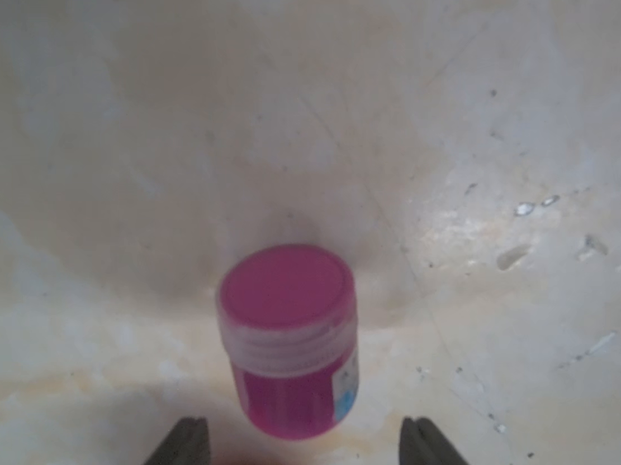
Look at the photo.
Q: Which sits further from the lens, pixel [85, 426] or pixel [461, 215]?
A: pixel [85, 426]
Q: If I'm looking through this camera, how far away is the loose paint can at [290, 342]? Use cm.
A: ~8 cm
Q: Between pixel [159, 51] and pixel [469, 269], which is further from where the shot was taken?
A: pixel [469, 269]
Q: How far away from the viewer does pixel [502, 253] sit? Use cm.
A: ~10 cm
